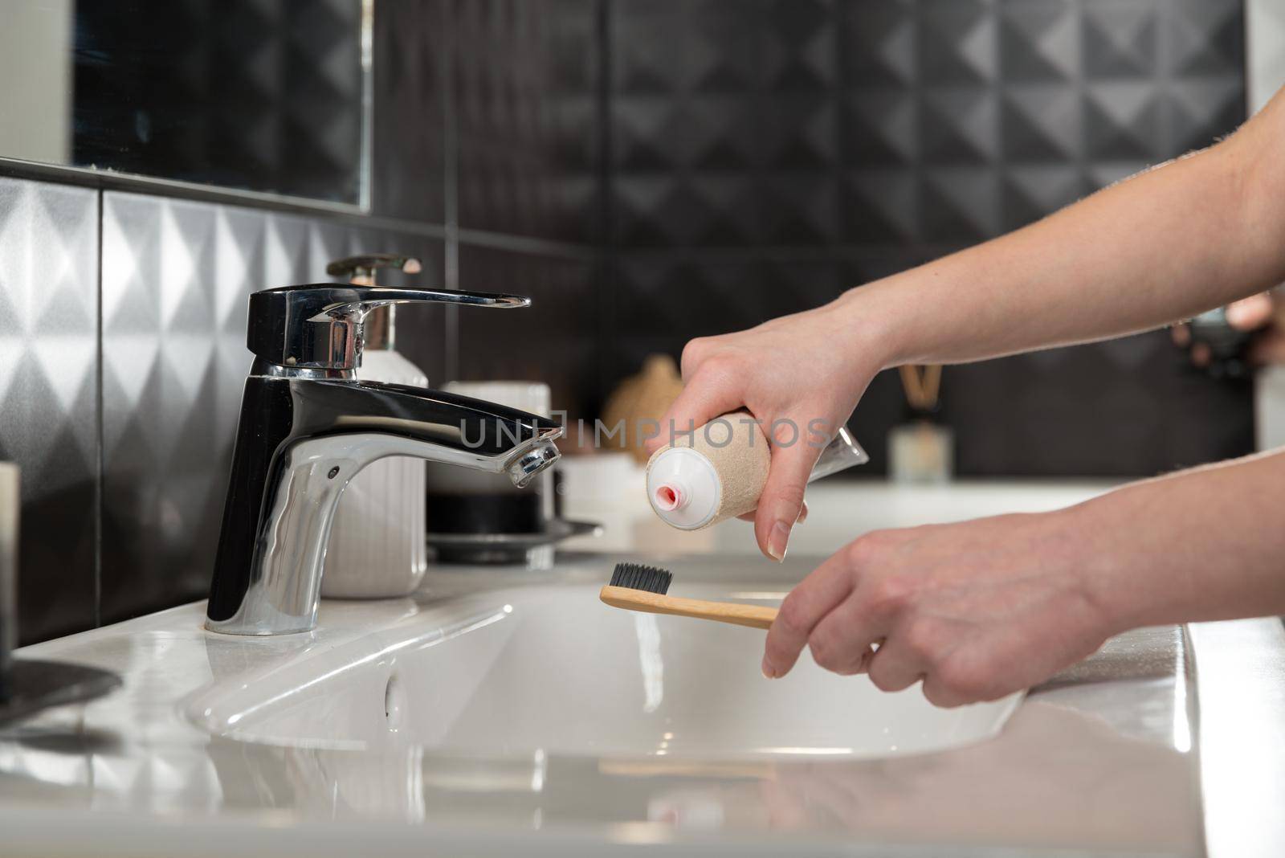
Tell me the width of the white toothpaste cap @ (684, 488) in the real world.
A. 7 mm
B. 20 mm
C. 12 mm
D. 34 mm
D. 34 mm
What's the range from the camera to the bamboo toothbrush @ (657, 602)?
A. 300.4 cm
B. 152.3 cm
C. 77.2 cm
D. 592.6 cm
C. 77.2 cm
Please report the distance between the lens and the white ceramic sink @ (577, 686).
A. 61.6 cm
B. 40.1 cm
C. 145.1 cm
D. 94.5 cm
D. 94.5 cm
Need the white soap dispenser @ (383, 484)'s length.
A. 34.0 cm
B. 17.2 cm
B. 17.2 cm
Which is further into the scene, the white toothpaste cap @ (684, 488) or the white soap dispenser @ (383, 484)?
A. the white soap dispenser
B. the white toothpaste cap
A. the white soap dispenser
